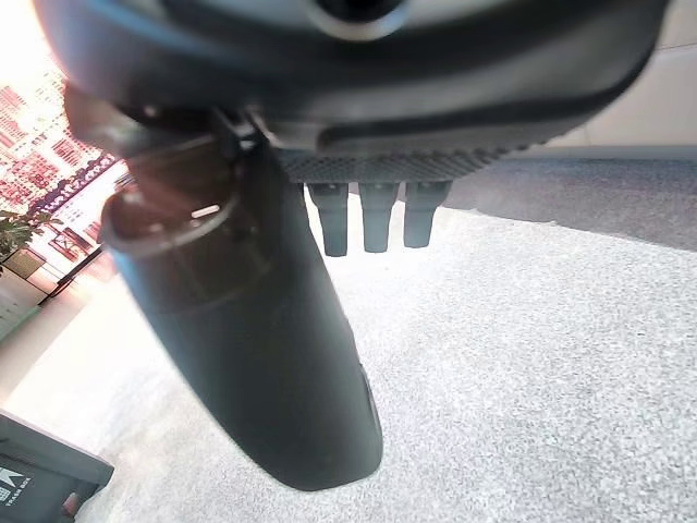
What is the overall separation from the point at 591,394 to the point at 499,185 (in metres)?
0.505

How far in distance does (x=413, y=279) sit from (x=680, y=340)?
1.366 feet

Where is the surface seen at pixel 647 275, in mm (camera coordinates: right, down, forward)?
(392, 3, 426)

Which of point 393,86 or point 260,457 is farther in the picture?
point 260,457

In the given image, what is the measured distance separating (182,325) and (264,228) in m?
0.024

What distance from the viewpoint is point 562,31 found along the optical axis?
0.139 ft

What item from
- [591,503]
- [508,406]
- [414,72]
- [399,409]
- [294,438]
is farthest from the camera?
[399,409]

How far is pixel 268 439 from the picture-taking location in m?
0.077

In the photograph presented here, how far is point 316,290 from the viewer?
0.071m

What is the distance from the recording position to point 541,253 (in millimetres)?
550

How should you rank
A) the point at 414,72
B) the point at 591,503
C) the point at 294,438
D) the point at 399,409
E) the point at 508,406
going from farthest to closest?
the point at 399,409
the point at 508,406
the point at 591,503
the point at 294,438
the point at 414,72

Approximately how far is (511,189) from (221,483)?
2.762 feet

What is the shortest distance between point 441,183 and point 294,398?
0.244 ft

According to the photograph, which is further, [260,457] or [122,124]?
[260,457]

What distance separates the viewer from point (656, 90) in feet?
1.352

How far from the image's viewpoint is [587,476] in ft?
1.088

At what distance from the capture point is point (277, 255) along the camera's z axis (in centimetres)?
6.3

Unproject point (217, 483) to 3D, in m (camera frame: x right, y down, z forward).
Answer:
(-0.252, 0.409, 0.640)

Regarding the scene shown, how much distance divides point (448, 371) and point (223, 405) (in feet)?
1.602

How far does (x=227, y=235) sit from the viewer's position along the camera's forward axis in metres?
0.057

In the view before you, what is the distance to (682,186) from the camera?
0.477 metres

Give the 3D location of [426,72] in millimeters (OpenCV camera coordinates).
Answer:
(11, -28, 47)

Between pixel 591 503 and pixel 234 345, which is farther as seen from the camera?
pixel 591 503
